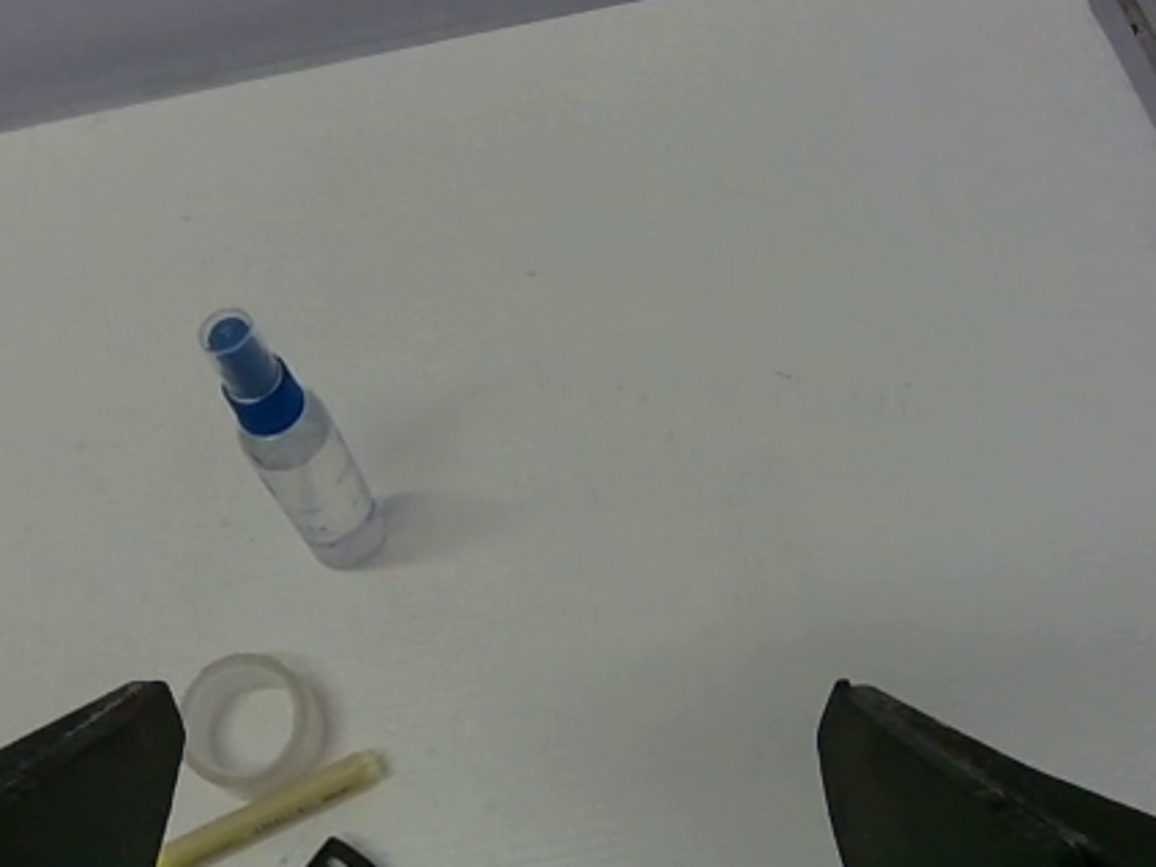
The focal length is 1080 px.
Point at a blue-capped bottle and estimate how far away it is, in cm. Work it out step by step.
Location: (296, 449)
Opposite edges: (252, 458), (328, 416)
Size in pixels = √((328 − 252)² + (458 − 416)²) = 87 px
True size ≈ 2.9 cm
Depth = focal length × true size / size in pixels = 1080 × 2.9 / 87 = 36.0 cm
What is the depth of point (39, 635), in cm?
43.4
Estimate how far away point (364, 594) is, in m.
0.418
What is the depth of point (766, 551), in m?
0.399
